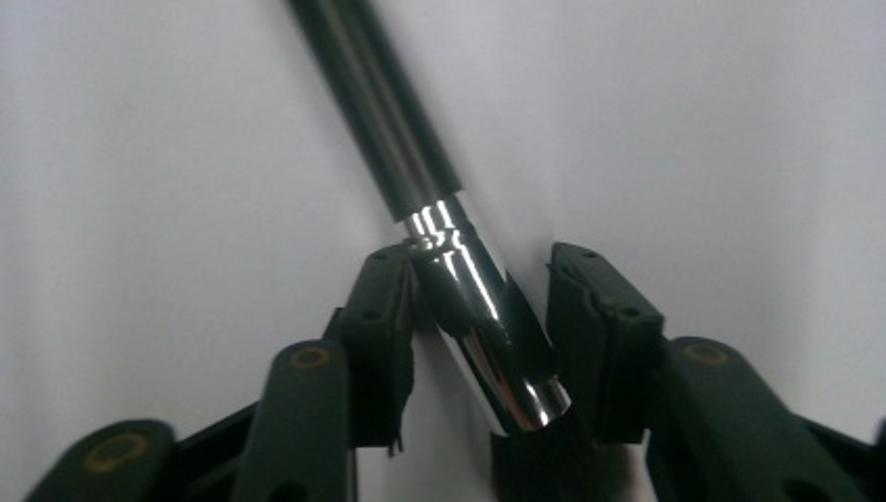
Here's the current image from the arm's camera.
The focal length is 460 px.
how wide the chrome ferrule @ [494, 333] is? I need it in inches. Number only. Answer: 0.7
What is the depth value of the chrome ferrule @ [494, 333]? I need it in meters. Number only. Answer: 0.086
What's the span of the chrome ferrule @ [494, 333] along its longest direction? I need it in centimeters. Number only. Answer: 4.8
